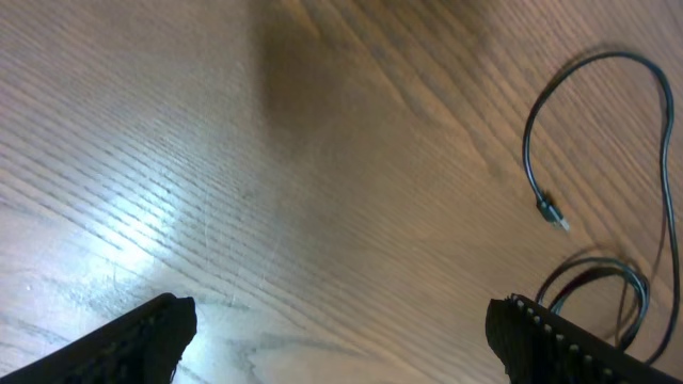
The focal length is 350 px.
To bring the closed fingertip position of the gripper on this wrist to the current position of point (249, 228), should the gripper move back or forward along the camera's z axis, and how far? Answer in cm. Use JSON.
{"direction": "forward", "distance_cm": 14.2}

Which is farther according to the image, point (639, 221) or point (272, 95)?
point (639, 221)

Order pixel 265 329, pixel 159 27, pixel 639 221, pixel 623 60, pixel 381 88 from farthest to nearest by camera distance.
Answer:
pixel 639 221
pixel 623 60
pixel 265 329
pixel 381 88
pixel 159 27

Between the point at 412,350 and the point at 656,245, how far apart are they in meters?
0.28

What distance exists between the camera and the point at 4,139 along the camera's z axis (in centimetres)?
18.9

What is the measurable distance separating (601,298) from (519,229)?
0.467 ft

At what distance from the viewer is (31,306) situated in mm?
215

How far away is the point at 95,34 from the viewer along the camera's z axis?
187mm

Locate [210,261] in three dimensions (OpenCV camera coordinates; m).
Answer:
(-0.091, 0.047, 0.236)

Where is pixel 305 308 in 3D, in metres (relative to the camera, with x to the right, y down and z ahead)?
(-0.029, 0.089, 0.265)

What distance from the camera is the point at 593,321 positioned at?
35.5cm

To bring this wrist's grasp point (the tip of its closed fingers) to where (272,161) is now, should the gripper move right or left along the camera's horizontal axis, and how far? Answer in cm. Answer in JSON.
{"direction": "left", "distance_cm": 4.6}

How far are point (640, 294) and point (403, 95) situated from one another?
34.1 centimetres

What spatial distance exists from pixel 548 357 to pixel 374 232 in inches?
7.28

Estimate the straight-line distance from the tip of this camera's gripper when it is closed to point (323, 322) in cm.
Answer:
19.0

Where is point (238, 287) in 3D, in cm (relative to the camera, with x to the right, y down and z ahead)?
(-7.5, 6.8, 24.6)

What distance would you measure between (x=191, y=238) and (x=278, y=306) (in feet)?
0.27

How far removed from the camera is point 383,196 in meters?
0.26

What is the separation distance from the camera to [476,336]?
31.7 cm

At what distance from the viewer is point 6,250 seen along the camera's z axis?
0.20 meters

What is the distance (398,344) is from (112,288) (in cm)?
22.1

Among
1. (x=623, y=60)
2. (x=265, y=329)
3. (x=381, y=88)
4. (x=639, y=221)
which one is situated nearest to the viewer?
(x=381, y=88)

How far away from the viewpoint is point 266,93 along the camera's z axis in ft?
0.71

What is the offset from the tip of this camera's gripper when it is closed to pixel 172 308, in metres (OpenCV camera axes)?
(-0.047, -0.001, 0.001)

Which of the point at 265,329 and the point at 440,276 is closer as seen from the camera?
the point at 265,329

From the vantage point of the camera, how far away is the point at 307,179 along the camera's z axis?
0.784 ft
